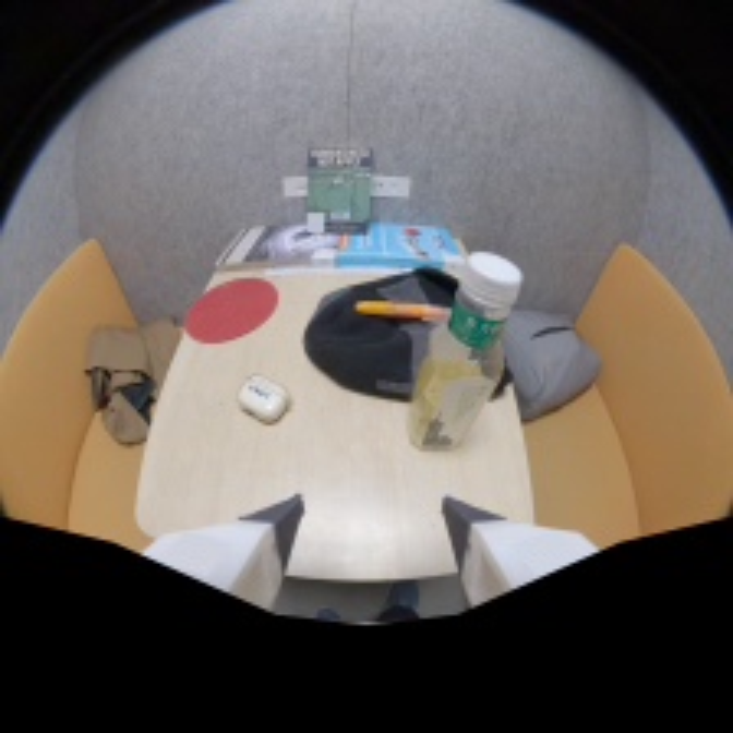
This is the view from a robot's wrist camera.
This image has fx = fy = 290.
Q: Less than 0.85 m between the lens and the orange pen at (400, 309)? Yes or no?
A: Yes.
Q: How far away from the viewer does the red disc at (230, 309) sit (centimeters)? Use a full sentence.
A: The depth of the red disc at (230, 309) is 43.0 cm.
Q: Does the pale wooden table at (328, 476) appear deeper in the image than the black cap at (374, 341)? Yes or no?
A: No.
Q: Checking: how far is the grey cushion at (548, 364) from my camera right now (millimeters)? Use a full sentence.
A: The distance from the camera to the grey cushion at (548, 364) is 584 mm.
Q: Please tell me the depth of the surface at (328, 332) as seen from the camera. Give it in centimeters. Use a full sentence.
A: Along the camera's viewing axis, the surface at (328, 332) is 35.2 cm out.
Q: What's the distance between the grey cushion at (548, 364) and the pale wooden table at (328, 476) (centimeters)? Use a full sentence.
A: The distance from the grey cushion at (548, 364) to the pale wooden table at (328, 476) is 57.8 cm.
